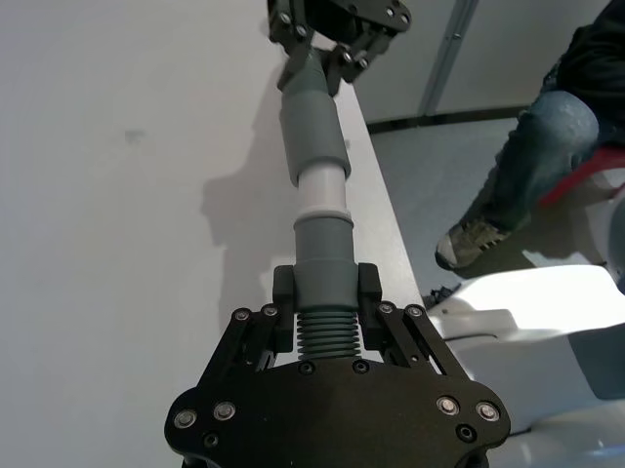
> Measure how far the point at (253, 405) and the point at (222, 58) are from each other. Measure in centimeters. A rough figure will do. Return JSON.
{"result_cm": 35}
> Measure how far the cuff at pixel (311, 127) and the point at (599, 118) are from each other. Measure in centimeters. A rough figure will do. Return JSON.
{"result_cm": 88}
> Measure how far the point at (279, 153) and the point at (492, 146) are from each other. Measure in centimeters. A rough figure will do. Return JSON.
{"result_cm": 129}
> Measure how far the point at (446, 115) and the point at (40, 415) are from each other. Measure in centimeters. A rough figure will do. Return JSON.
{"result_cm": 144}
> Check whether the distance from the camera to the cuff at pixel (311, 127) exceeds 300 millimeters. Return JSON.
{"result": false}
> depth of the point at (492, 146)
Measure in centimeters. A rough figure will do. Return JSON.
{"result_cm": 138}
